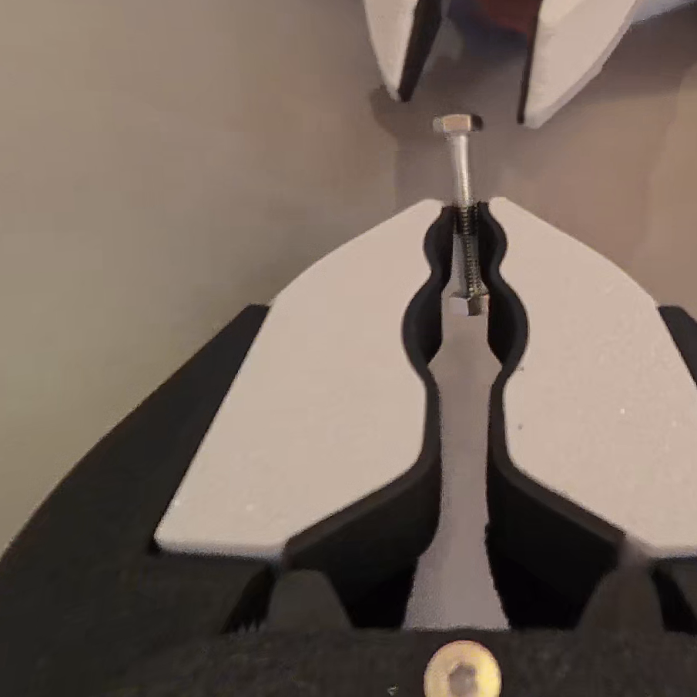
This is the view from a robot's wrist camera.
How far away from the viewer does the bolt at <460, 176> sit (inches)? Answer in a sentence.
The depth of the bolt at <460, 176> is 5 in.

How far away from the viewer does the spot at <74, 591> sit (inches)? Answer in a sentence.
The depth of the spot at <74, 591> is 3 in.

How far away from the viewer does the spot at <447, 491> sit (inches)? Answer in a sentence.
The depth of the spot at <447, 491> is 7 in.

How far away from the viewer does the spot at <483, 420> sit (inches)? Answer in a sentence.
The depth of the spot at <483, 420> is 8 in.

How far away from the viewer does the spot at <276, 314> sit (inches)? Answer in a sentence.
The depth of the spot at <276, 314> is 4 in.

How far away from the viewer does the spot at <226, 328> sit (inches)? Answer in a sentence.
The depth of the spot at <226, 328> is 4 in.

